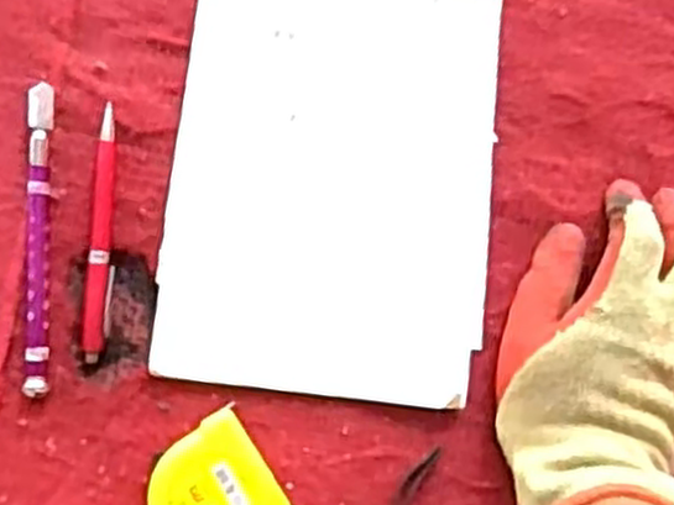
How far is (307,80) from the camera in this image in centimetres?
53.3

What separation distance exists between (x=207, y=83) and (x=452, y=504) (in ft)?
0.906

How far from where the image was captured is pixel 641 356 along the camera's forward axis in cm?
48.8

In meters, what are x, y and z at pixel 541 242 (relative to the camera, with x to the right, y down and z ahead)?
(0.117, -0.006, 0.538)

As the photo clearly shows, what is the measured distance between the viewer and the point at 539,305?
52.2 cm

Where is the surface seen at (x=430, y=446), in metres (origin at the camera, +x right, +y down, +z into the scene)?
(0.052, 0.108, 0.523)

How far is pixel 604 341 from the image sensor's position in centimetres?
49.0

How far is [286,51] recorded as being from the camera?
53.2 cm

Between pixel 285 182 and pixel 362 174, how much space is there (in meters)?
0.045

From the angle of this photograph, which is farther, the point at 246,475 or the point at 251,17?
the point at 251,17

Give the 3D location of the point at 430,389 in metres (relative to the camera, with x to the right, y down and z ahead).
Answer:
(0.052, 0.076, 0.520)

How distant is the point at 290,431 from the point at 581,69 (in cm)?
27.7

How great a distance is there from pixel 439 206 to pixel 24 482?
274mm

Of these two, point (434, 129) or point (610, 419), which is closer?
point (610, 419)

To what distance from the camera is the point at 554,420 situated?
48.9cm

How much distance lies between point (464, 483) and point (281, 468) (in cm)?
10.4

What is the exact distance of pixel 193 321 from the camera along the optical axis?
1.677 feet

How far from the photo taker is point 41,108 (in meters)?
0.500

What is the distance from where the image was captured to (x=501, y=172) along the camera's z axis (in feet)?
1.793

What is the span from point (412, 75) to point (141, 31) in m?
0.160
